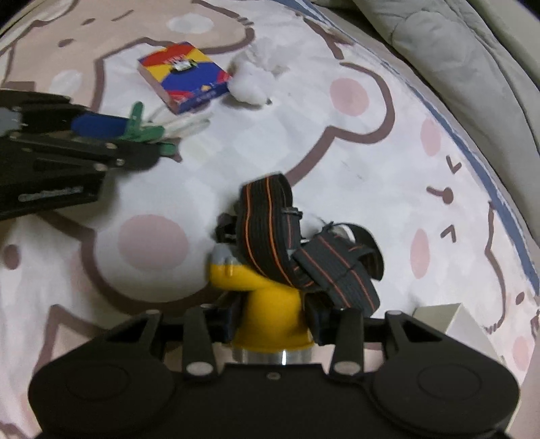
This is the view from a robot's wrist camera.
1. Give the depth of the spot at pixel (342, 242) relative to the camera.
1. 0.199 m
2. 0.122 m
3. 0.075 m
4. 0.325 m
2. 0.122 m
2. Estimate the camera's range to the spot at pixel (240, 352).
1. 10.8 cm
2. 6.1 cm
1. 10.8 cm
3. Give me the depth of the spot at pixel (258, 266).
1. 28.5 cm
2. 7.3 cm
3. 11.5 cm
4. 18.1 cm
3. 11.5 cm
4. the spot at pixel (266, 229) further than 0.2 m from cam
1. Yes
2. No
2. No
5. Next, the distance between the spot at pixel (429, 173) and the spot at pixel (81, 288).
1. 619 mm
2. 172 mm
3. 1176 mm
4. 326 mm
4. 326 mm
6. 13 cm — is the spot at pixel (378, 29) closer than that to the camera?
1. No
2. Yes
1. No
